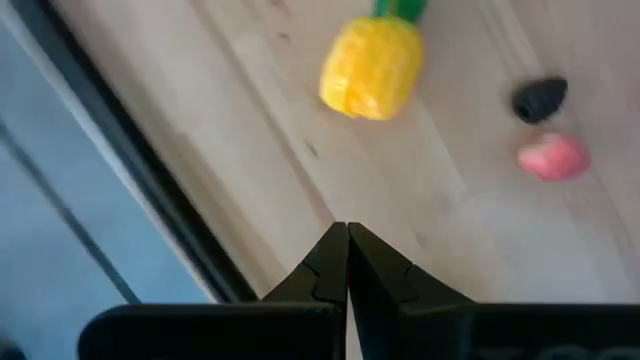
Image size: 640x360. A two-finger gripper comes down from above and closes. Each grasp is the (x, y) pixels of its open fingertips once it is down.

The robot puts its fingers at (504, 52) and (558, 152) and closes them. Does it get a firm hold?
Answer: No

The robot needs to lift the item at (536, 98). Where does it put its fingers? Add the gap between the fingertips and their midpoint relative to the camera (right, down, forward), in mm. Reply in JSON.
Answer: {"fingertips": [[516, 70], [559, 127]], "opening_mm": 42, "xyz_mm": [122, -47, 181]}

